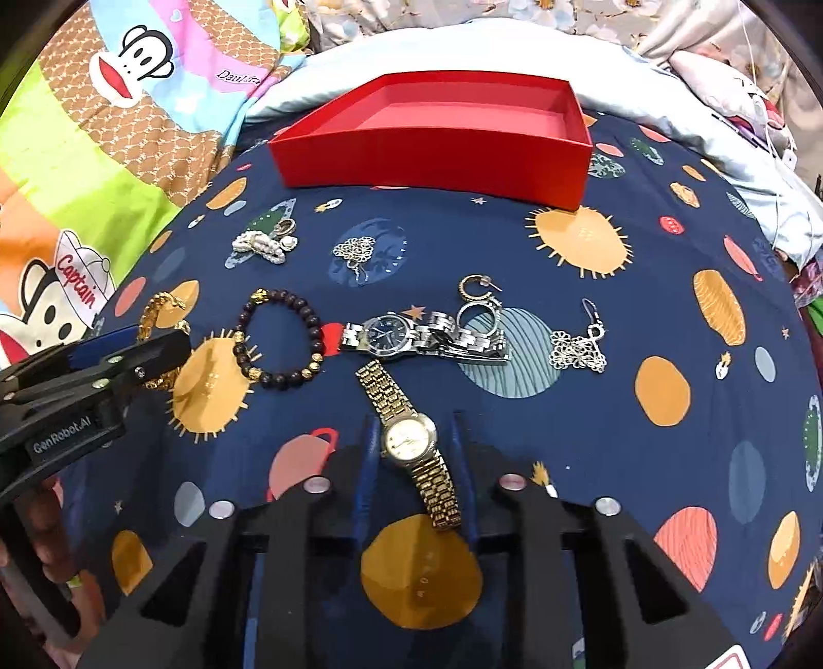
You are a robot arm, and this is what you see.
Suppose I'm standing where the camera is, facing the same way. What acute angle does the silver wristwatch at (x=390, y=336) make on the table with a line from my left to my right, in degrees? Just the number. 7
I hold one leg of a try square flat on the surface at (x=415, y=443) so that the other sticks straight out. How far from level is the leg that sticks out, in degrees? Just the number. 81
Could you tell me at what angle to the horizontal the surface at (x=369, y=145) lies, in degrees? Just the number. 90
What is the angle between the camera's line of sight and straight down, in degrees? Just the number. 33
